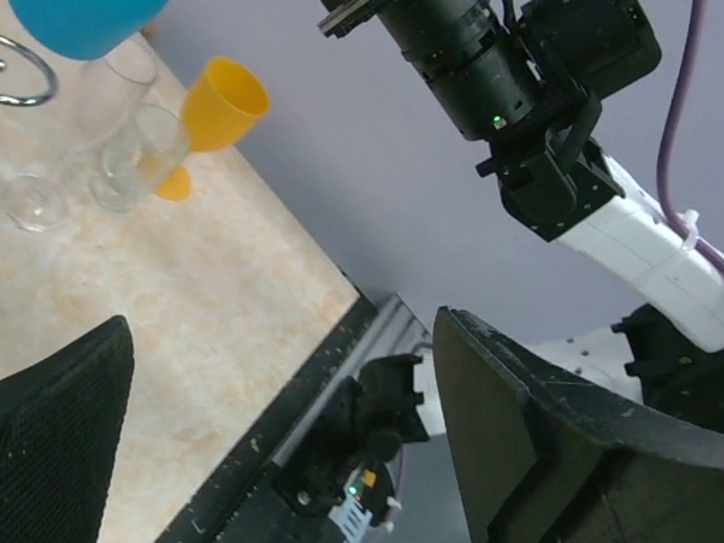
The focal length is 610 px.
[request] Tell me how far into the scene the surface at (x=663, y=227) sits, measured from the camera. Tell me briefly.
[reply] The depth is 44.3cm.
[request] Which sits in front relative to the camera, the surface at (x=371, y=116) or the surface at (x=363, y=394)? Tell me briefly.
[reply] That's the surface at (x=363, y=394).
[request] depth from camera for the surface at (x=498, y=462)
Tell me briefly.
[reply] Close to 11.4cm.
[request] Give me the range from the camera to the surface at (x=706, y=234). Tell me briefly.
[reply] Maybe 77.0cm.
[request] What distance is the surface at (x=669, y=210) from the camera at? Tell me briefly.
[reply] 45.4cm from the camera.
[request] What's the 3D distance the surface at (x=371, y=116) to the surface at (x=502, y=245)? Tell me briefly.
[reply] About 25.6cm.
